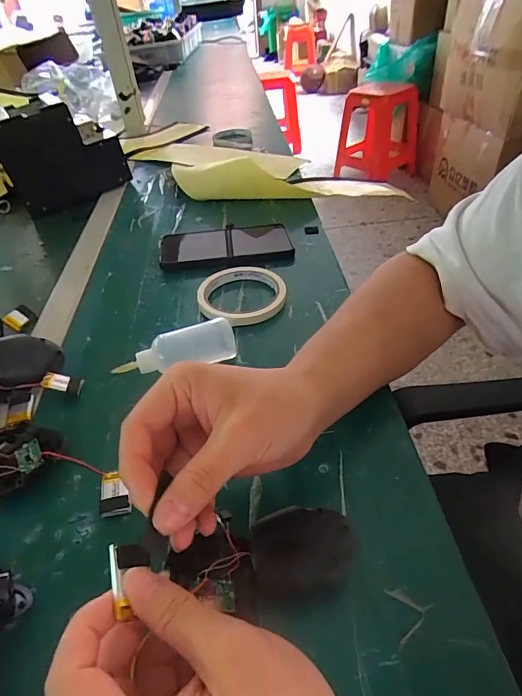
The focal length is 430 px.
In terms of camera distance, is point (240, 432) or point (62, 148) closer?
point (240, 432)

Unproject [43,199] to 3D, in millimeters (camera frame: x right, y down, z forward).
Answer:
(-365, -248, 708)

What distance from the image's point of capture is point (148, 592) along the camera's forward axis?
0.580 ft

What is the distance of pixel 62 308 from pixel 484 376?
73.5cm

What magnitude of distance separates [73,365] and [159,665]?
0.890ft

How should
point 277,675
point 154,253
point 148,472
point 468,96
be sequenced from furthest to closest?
point 468,96, point 154,253, point 148,472, point 277,675

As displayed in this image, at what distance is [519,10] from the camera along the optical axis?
170.3 cm

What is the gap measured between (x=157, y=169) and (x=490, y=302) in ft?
2.230

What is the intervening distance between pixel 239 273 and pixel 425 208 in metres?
2.251

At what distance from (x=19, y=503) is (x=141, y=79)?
6.143 feet

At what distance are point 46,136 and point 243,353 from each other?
0.541m

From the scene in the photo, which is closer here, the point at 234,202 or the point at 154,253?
the point at 154,253

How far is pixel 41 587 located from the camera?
0.246 m

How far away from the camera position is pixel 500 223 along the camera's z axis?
0.319 meters

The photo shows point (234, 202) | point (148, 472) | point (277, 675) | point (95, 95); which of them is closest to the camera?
point (277, 675)

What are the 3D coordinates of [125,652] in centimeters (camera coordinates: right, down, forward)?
(-5.9, 13.3, 18.0)

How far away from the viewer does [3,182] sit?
30.05 inches

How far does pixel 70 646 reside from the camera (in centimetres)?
15.6

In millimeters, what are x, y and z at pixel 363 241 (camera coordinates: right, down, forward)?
(529, -551, 2253)

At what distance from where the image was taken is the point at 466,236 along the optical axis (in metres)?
0.350

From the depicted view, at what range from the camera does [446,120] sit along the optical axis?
2.377 metres

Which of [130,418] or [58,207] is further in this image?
[58,207]

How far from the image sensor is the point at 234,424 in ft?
0.682
